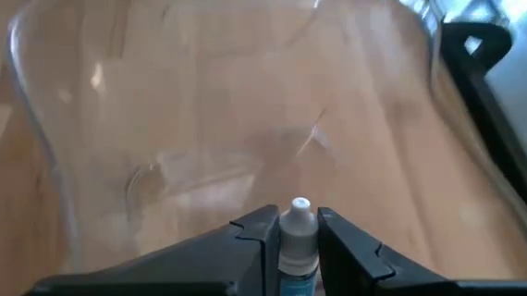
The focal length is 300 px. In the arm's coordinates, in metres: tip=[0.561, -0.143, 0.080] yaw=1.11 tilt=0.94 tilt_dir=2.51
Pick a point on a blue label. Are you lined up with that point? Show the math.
Blue label: pixel (296, 294)
Going straight down, the gripper lands at: (301, 217)
Error right in the picture ~ -0.001 m
Error up in the picture ~ -0.026 m
Picture right, in the arm's axes = (cos(yaw), sin(yaw)) = (cos(1.11), sin(1.11)) = (0.445, 0.896)
Picture up, in the arm's axes = (-sin(yaw), cos(yaw)) = (-0.896, 0.445)
Move = error right * picture right + error up * picture up = -0.001 * (0.445, 0.896) + (-0.026) * (-0.896, 0.445) = (0.023, -0.012) m
New position = tip + move = (0.561, -0.143) + (0.023, -0.012) = (0.584, -0.155) m
Distance to move = sqrt(0.023**2 + (-0.012)**2) = 0.026 m
Lined up (within 0.02 m)? 0.026 >= 0.02, so no
